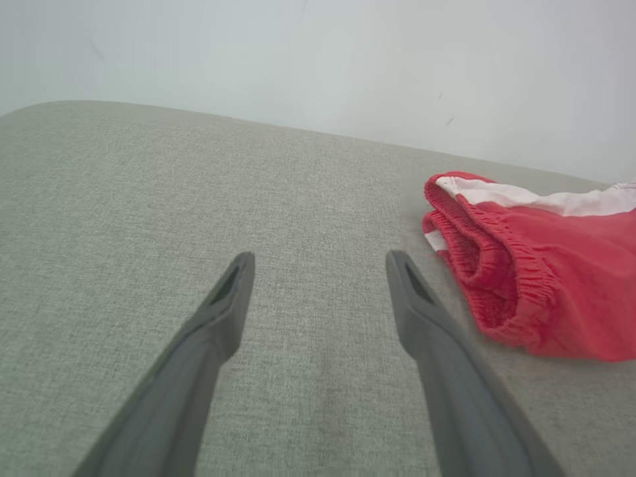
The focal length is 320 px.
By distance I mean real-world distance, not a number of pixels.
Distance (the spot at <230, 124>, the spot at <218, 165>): 4 inches
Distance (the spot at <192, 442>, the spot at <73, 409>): 4 inches
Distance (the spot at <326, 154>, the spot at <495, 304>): 9 inches
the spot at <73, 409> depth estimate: 5 inches
